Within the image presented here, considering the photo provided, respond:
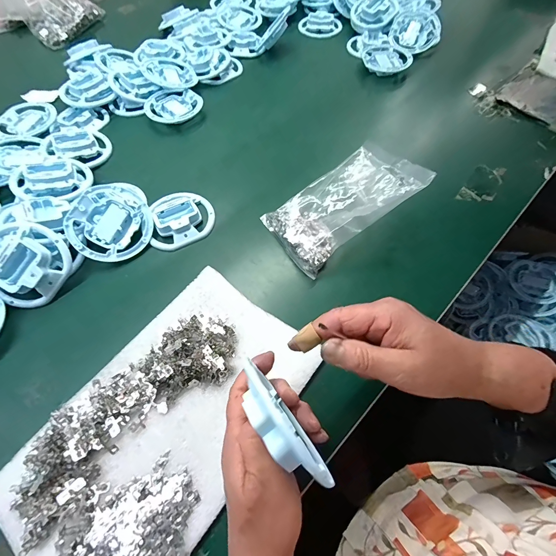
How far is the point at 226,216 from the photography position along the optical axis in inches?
17.42

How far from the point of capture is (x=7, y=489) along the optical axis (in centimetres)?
27.3

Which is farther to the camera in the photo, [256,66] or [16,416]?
[256,66]

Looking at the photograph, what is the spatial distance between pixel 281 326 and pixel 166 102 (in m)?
0.504

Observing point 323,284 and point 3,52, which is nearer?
point 323,284

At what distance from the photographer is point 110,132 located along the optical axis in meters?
0.549

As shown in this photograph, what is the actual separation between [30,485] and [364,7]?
3.318 ft

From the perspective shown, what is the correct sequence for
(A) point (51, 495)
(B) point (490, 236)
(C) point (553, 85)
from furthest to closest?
(C) point (553, 85) → (B) point (490, 236) → (A) point (51, 495)

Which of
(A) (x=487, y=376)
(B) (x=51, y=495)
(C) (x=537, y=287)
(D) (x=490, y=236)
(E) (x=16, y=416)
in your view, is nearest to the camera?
(A) (x=487, y=376)

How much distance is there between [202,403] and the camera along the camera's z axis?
30.8cm

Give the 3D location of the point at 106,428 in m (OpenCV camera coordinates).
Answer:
(-0.168, 0.148, 0.292)

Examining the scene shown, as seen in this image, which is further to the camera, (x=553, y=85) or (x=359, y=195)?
(x=553, y=85)

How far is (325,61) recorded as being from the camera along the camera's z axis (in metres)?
0.687

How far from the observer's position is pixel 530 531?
22.8cm

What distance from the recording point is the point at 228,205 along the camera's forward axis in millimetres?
456

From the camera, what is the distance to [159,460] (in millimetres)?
285

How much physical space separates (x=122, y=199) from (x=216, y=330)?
0.804 ft

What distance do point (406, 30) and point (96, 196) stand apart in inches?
29.64

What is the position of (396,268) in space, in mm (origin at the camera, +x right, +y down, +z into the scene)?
(162, -14, 404)

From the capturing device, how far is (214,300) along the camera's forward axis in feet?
1.197

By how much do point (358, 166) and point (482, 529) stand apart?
42.9 cm

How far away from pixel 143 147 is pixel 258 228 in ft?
0.955

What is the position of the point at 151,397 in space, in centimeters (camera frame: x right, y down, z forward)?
(-13.1, 12.4, 30.6)
